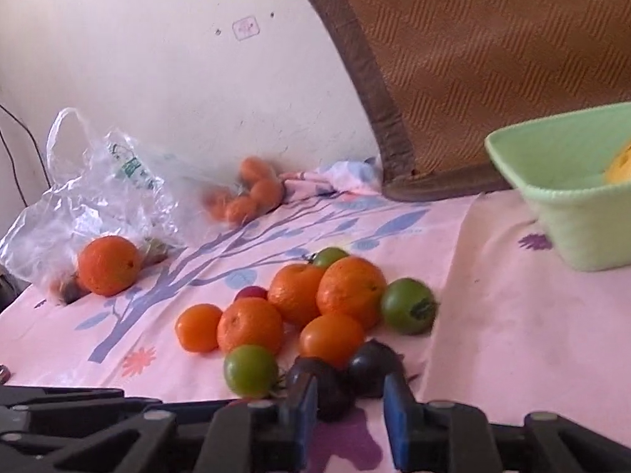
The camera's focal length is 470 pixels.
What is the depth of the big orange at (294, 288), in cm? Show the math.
Actual size: about 3.6 cm
Opposite edges: (290, 324), (298, 263)
Apparent size = sqrt((298 - 290)^2 + (324 - 263)^2) = 62 px
Depth = focal length * actual size / apparent size = 470 * 3.6 / 62 = 27.3 cm
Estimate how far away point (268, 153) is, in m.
0.573
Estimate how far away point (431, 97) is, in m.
0.449
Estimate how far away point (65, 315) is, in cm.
45.7
